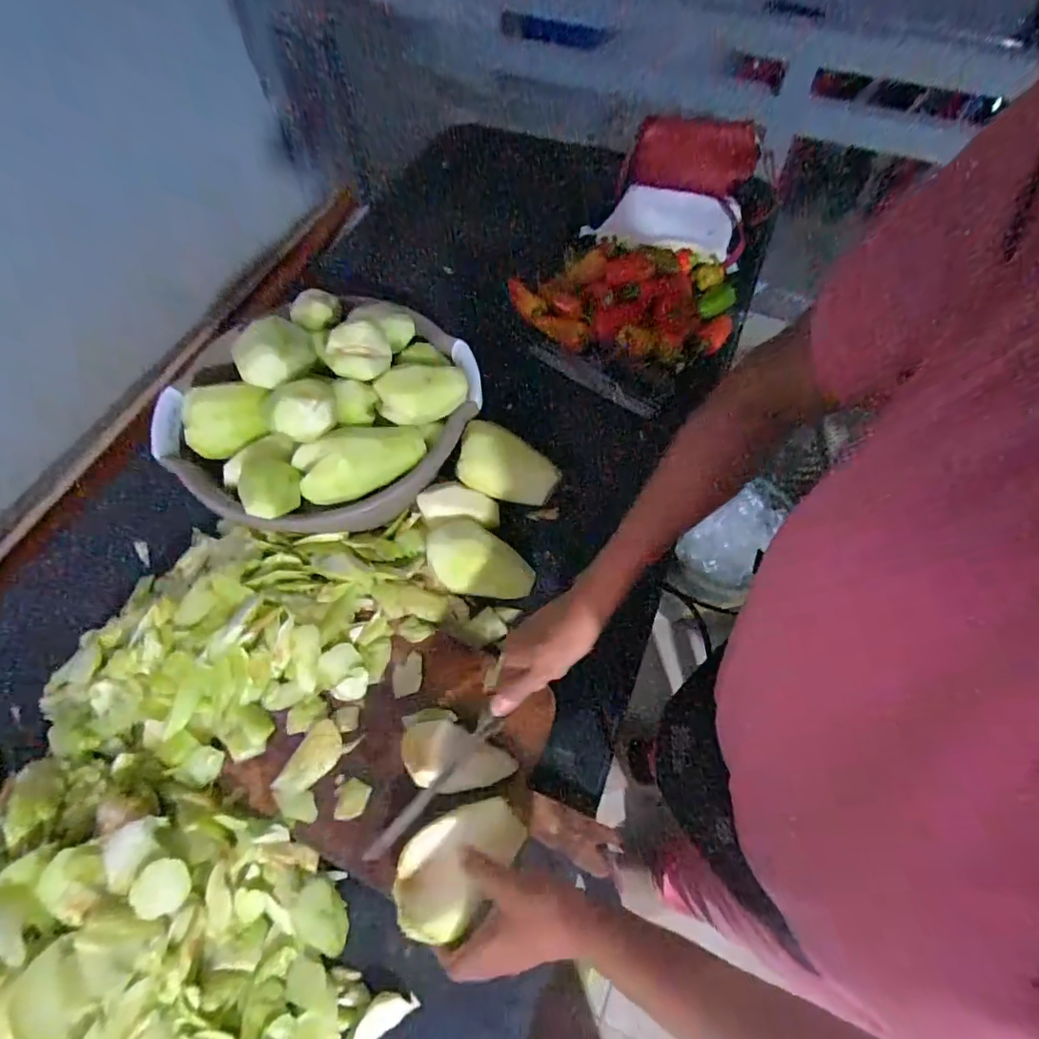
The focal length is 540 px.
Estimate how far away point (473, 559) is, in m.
0.61
